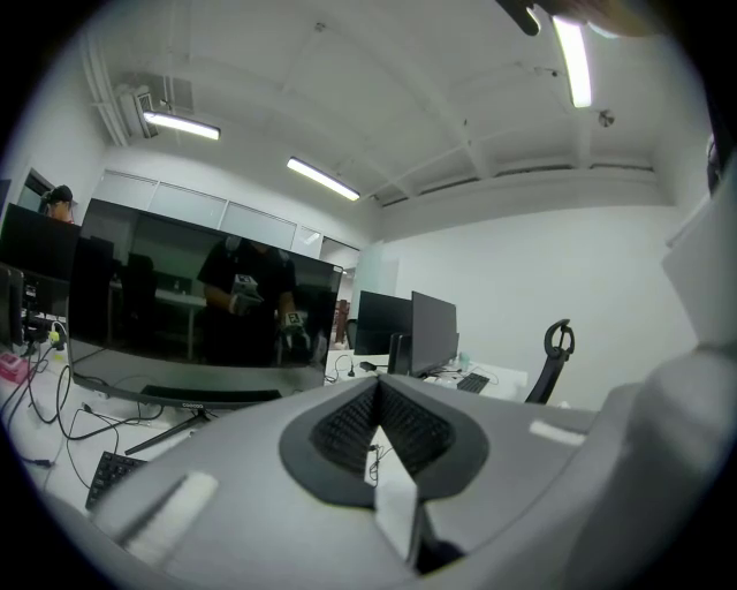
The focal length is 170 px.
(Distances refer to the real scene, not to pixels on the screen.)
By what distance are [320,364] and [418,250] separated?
8.925 ft

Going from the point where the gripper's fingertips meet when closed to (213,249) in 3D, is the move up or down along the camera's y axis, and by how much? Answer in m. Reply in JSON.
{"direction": "up", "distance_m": 0.135}

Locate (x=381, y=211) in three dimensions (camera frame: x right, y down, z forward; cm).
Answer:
(25.8, -194.3, 388.7)

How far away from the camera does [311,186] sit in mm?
2770

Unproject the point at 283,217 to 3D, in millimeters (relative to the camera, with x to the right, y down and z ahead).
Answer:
(-1411, -1236, 2517)

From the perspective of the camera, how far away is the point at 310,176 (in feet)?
6.775

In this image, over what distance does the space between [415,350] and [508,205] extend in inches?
99.68

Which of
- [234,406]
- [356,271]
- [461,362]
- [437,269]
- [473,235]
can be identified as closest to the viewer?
[234,406]

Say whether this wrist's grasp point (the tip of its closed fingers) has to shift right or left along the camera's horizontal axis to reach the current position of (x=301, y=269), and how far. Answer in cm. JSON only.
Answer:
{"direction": "left", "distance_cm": 16.6}

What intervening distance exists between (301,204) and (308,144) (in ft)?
3.388

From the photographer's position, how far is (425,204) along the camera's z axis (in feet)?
9.717

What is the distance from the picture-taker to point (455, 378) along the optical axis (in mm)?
908

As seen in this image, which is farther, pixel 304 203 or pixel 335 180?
pixel 304 203

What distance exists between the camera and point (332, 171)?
282.8cm

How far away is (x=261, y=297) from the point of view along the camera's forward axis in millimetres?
321

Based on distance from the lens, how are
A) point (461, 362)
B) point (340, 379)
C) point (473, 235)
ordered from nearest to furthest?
point (340, 379) → point (461, 362) → point (473, 235)

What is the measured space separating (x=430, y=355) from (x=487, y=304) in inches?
64.98

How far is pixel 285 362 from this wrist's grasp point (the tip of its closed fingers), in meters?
0.334

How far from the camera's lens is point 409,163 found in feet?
8.012

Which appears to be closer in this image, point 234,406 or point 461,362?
point 234,406

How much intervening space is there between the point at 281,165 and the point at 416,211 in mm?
2564

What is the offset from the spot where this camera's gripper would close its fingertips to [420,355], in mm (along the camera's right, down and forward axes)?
(212, 221, 614)

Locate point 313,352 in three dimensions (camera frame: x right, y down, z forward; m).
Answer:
(-0.140, 0.144, 0.402)

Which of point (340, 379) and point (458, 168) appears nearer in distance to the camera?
point (340, 379)

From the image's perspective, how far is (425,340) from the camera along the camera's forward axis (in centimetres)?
76.3

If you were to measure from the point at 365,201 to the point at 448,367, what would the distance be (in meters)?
3.612

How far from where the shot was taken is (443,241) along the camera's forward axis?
98.31 inches
